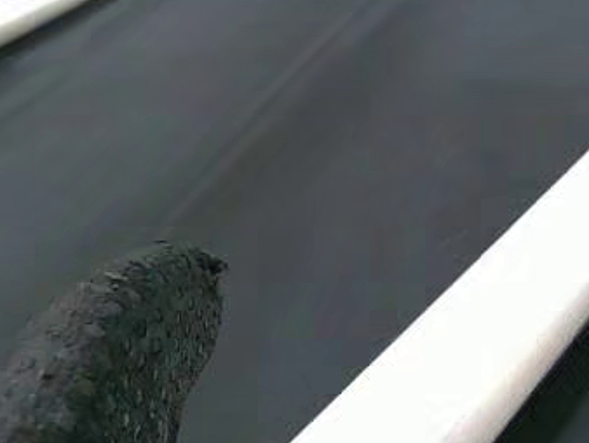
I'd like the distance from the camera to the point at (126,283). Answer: 8.2 cm.
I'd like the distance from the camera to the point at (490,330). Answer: 19.0 cm.
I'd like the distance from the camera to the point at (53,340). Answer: 7.1 cm.
